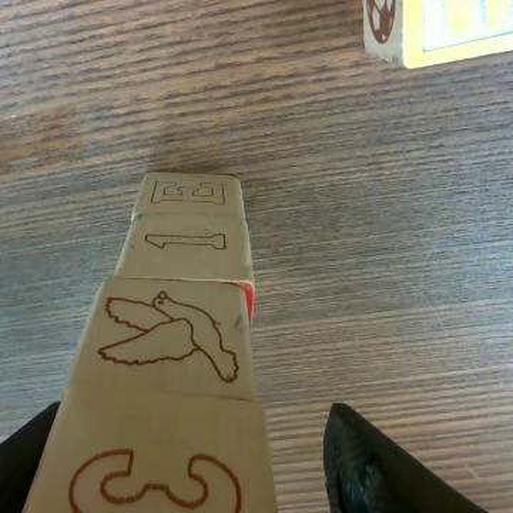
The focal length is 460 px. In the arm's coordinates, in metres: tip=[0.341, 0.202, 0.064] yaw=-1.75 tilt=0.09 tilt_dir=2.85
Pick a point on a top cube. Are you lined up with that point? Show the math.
Top cube: pixel (164, 478)
Spot straight below the gripper: (204, 247)
Error right in the image: about -0.003 m
Error up in the image: about 0.025 m, after correcting for the viewing angle (in raw pixels, the point is below the landing spot)
Image right, in the arm's axes = (cos(yaw), sin(yaw)) = (cos(-1.75), sin(-1.75)) = (-0.178, -0.984)
Image up, in the arm's axes = (-sin(yaw), cos(yaw)) = (0.984, -0.178)
Move = error right * image right + error up * image up = -0.003 * (-0.178, -0.984) + 0.025 * (0.984, -0.178) = (0.025, -0.001) m
Goal = tip + move = (0.341, 0.202) + (0.025, -0.001) = (0.366, 0.201) m
Distance to move = sqrt(0.025^2 + (-0.001)^2) = 0.025 m
Lined up (within 0.02 m)? 0.025 >= 0.02, so no
